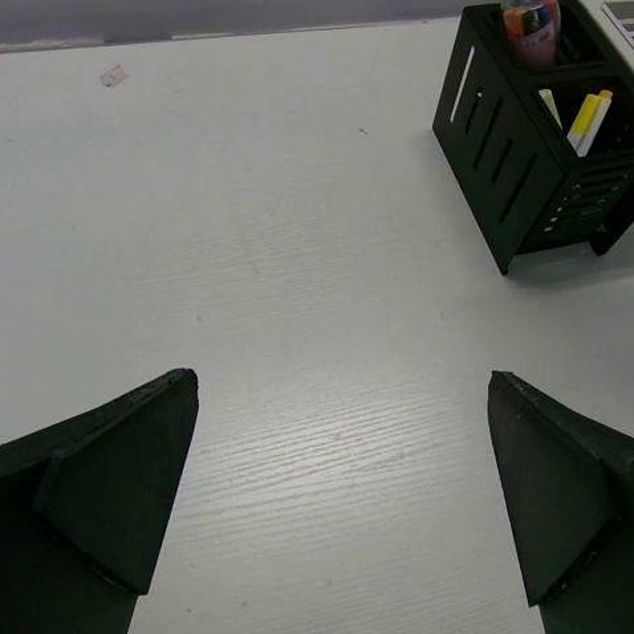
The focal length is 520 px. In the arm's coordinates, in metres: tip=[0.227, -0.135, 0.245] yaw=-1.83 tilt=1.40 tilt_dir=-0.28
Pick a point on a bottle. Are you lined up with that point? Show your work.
Bottle: at (535, 23)
Spot straight below the gripper: (308, 517)
Error right in the image ≈ 0.153 m
Error up in the image ≈ 0.345 m
Image right, in the arm's axes = (cos(yaw), sin(yaw)) = (cos(-1.83), sin(-1.83)) = (-0.256, -0.967)
Image up, in the arm's axes = (-sin(yaw), cos(yaw)) = (0.967, -0.256)
Move = error right × image right + error up × image up = 0.153 × (-0.256, -0.967) + 0.345 × (0.967, -0.256) = (0.294, -0.236) m
Goal = tip + move = (0.227, -0.135) + (0.294, -0.236) = (0.521, -0.371) m
Length of the move = √(0.294² + (-0.236)²) = 0.377 m
Lined up (within 0.02 m)? 0.377 ≥ 0.02, so no
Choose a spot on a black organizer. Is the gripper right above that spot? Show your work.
Black organizer: at (537, 198)
Spot straight below the gripper: (308, 517)
Error right in the image ≈ 0.156 m
Error up in the image ≈ 0.213 m
Image right, in the arm's axes = (cos(yaw), sin(yaw)) = (cos(-1.83), sin(-1.83)) = (-0.256, -0.967)
Image up, in the arm's axes = (-sin(yaw), cos(yaw)) = (0.967, -0.256)
Move = error right × image right + error up × image up = 0.156 × (-0.256, -0.967) + 0.213 × (0.967, -0.256) = (0.166, -0.205) m
Goal = tip + move = (0.227, -0.135) + (0.166, -0.205) = (0.393, -0.340) m
Length of the move = √(0.166² + (-0.205)²) = 0.264 m
Lined up (within 0.02 m)? 0.264 ≥ 0.02, so no
